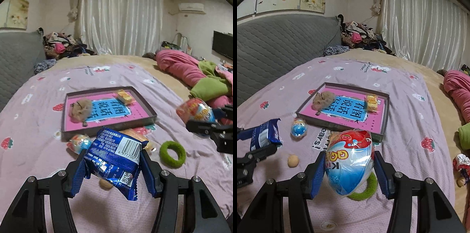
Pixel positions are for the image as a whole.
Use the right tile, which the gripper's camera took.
**Question:** distance the small wrapped egg located at (299, 128) and point (323, 48)
[a] 188.1 centimeters [b] 122.0 centimeters
**Answer:** b

**Question:** Work out how far point (342, 42) is from the camera's viewpoint.
[a] 151.5 centimeters [b] 269.3 centimeters
**Answer:** a

**Question:** The tan ball located at (293, 160) vs the small wrapped egg located at (299, 128), which is nearer the lens?
[a] the tan ball [b] the small wrapped egg
**Answer:** a

